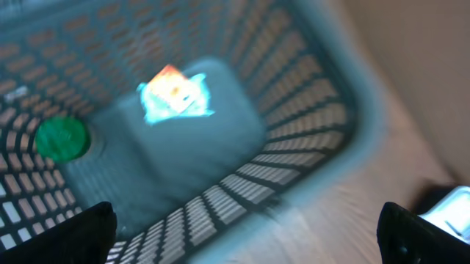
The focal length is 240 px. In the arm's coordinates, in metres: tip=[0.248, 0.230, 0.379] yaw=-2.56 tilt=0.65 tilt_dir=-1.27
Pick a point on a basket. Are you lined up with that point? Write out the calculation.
Basket: at (193, 176)
Going straight down, the gripper lands at: (194, 181)
Offset right in the picture ≈ -0.003 m
Offset up in the picture ≈ 0.010 m
Picture right, in the arm's axes = (cos(yaw), sin(yaw)) = (cos(-2.56), sin(-2.56)) = (-0.836, -0.549)
Picture up, in the arm's axes = (-sin(yaw), cos(yaw)) = (0.549, -0.836)
Move = offset right * picture right + offset up * picture up = -0.003 * (-0.836, -0.549) + 0.010 * (0.549, -0.836) = (0.008, -0.007) m
Target = tip + move = (0.248, 0.230) + (0.008, -0.007) = (0.256, 0.223) m
Distance to move = sqrt(0.008^2 + (-0.007)^2) = 0.011 m
Lined up (within 0.02 m)? 0.011 < 0.02, so yes
